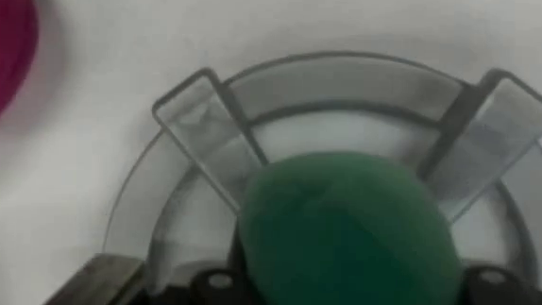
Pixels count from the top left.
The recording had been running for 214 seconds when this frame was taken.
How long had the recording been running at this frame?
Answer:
It had been running for 214 seconds.
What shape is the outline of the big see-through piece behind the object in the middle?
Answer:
Round, like a ring
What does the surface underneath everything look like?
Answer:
A plain whitish surface
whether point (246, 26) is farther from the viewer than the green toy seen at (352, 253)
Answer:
yes
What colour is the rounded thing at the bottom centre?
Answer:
The rounded thing is dark green.
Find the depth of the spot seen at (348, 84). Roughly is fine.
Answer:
188 millimeters
